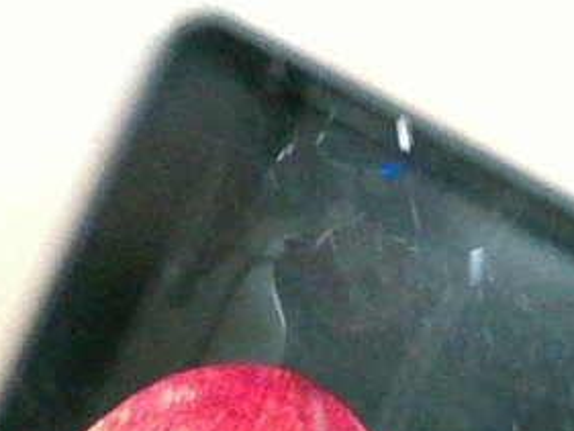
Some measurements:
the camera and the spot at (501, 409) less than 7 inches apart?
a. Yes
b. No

b.

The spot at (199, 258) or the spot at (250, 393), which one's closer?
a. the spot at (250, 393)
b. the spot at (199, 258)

a.

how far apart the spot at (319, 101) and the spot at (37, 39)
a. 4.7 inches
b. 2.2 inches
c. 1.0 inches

a.

